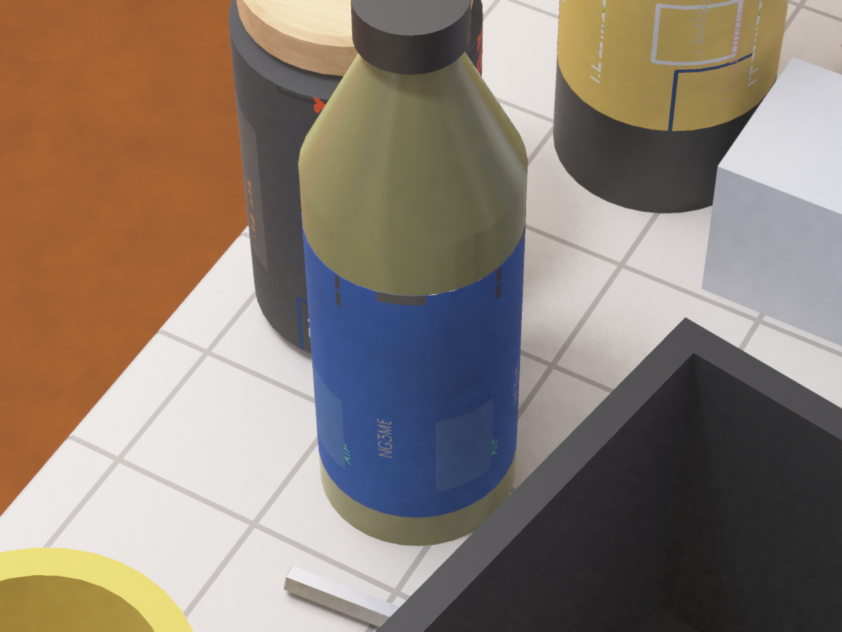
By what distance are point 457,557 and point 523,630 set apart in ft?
0.17

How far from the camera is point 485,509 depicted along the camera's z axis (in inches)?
26.44

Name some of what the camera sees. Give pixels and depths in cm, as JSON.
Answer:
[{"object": "bottle", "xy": [415, 278], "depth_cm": 58.0}]

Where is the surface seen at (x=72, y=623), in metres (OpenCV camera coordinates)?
(-0.099, 0.087, 0.626)

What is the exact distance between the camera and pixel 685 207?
2.498 feet

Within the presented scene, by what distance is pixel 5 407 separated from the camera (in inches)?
72.15

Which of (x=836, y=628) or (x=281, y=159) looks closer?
(x=836, y=628)

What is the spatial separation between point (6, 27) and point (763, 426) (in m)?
1.68

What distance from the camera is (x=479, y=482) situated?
2.159ft

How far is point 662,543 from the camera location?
62.4 cm

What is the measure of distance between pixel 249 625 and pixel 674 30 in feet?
0.75

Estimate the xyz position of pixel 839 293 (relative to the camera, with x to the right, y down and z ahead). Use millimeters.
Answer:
(134, -7, 706)

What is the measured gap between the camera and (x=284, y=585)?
65.7cm

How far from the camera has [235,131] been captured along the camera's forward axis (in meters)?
2.04

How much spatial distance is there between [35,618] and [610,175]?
257 mm

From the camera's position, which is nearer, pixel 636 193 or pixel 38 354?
pixel 636 193

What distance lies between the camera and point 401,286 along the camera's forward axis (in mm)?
582

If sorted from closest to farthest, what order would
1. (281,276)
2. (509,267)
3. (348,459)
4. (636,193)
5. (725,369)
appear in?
(725,369)
(509,267)
(348,459)
(281,276)
(636,193)
